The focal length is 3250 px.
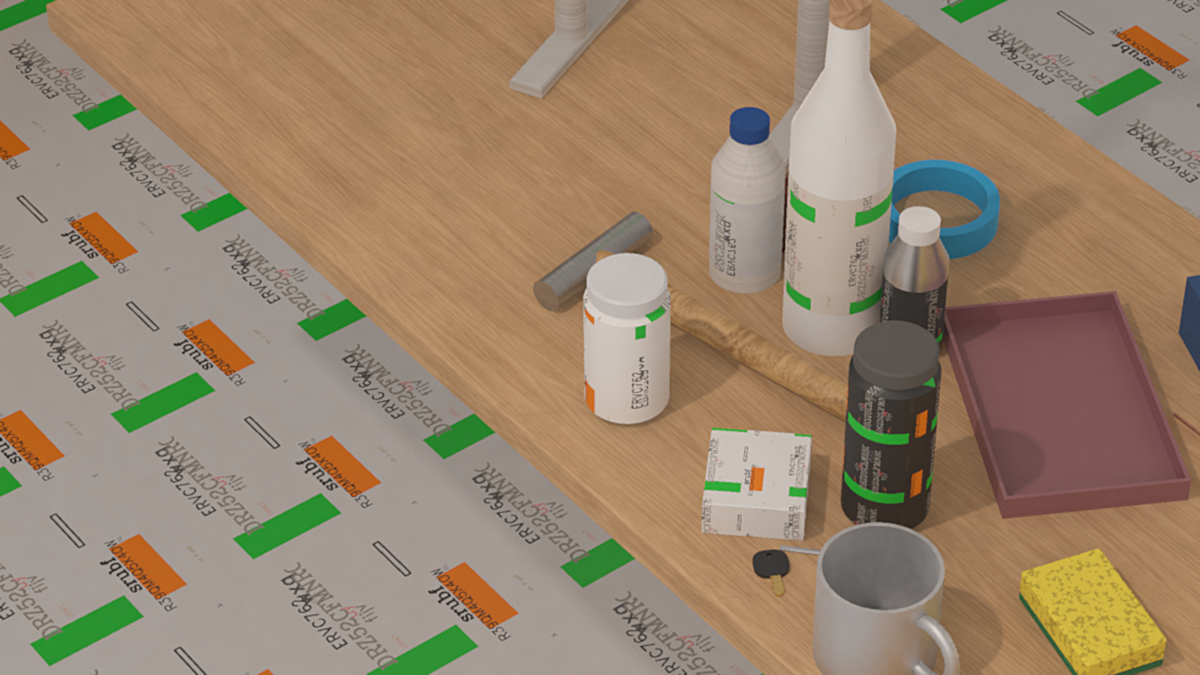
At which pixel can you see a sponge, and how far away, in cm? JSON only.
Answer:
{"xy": [1091, 616], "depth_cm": 219.7}

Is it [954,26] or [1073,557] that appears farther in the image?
[954,26]

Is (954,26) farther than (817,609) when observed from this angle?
Yes

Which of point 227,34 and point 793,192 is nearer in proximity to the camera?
point 793,192

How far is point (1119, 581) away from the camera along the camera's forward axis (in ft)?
7.287

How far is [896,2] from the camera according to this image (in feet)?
13.796

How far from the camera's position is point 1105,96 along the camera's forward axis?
4053 mm

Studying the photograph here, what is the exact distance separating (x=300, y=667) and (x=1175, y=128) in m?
1.355

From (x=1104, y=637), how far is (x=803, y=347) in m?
0.374

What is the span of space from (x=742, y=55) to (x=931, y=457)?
0.571m

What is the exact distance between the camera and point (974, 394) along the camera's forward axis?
240.0 cm

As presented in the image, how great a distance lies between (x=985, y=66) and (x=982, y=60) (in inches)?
0.49

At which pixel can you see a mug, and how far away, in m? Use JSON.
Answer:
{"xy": [880, 583], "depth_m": 2.222}

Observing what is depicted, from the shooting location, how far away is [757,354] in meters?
2.406

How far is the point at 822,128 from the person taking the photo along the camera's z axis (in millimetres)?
2312

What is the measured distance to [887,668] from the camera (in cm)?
216.0

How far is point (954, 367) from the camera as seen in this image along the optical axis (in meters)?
2.417

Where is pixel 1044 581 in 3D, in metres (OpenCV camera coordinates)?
(0.304, 0.167, 2.221)

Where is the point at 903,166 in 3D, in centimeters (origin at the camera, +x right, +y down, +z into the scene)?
(24.0, -13.5, 256.9)
